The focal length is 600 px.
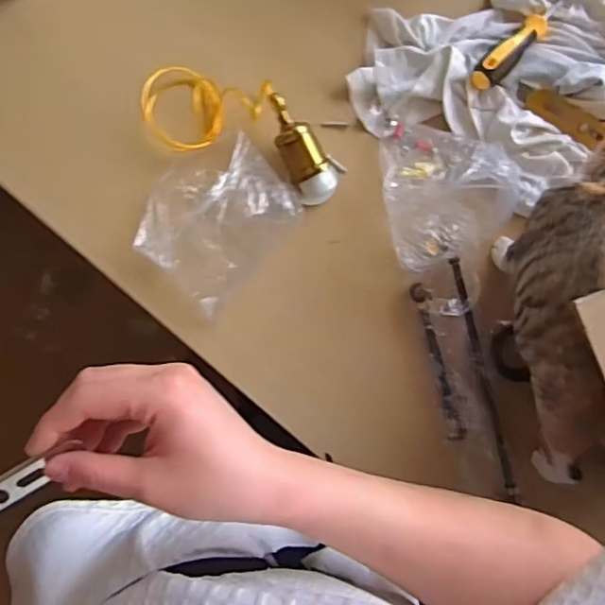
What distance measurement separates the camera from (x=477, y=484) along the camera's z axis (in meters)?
0.693

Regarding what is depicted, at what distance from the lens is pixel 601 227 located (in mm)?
542

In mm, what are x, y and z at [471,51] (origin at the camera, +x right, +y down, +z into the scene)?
(188, -279, 669)

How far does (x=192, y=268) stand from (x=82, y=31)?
10.71 inches

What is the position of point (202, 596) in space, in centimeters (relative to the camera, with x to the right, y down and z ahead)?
(-5.3, 15.6, 32.0)

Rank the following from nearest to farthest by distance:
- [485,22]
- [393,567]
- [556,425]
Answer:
1. [393,567]
2. [556,425]
3. [485,22]

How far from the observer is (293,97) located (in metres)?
0.681

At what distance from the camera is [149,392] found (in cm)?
32.7

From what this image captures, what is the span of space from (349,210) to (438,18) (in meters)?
0.235

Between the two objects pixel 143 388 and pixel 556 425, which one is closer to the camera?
pixel 143 388

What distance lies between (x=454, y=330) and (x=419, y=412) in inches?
4.40

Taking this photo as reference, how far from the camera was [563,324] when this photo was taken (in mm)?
540

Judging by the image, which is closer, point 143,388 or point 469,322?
point 143,388

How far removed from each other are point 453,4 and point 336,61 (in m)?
0.148

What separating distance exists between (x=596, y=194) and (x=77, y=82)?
53.1 cm

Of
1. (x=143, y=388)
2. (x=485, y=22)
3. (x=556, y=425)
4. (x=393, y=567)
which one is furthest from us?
(x=485, y=22)

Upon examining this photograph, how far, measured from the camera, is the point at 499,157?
0.638 meters

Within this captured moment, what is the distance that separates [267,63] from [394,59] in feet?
0.462

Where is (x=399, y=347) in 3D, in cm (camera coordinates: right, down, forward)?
(11.8, 5.4, 73.0)

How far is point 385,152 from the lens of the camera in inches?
26.67

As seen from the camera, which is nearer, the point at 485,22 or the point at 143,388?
the point at 143,388

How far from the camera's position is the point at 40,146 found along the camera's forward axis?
24.78 inches

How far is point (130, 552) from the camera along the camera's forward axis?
0.438m
